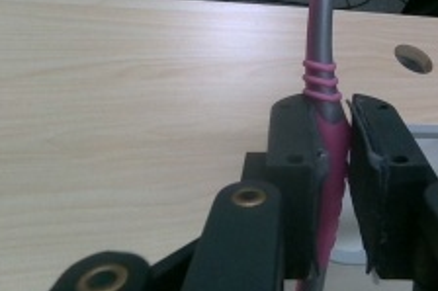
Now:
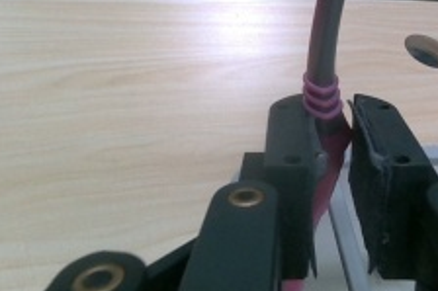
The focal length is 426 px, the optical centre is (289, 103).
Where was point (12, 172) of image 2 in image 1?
[94, 140]
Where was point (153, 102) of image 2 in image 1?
[194, 92]
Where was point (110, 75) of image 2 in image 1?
[159, 69]
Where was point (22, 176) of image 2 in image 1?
[102, 144]
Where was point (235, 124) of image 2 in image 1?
[259, 111]
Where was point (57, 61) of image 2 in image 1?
[118, 56]
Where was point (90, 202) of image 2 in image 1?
[154, 164]
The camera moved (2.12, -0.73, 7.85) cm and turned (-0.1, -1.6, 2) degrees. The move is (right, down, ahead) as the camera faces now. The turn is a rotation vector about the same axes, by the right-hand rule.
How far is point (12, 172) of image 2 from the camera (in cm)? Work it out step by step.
In image 1: (94, 140)
Lens distortion: small
Without the rotation = (94, 140) rotated by (0.1, 1.6, -2) degrees = (110, 145)
Disparity in x = 110 - 12 = 98 px
Pixels from centre = 110 - 289 = -179 px
Depth = (focal length * move right - pixels from centre * move ahead) / disparity = (426 * 2.12 - (-179) * 7.85) / 98 = (903.12 - (-1405.15)) / 98 = 2308.27 / 98 = 23.6 cm
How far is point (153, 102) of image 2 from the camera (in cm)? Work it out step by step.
In image 1: (194, 92)
Lens distortion: small
Without the rotation = (194, 92) rotated by (0.1, 1.6, -2) degrees = (206, 94)
Disparity in x = 206 - 153 = 53 px
Pixels from centre = 206 - 289 = -83 px
Depth = (focal length * move right - pixels from centre * move ahead) / disparity = (426 * 2.12 - (-83) * 7.85) / 53 = (903.12 - (-651.55)) / 53 = 1554.67 / 53 = 29.3 cm
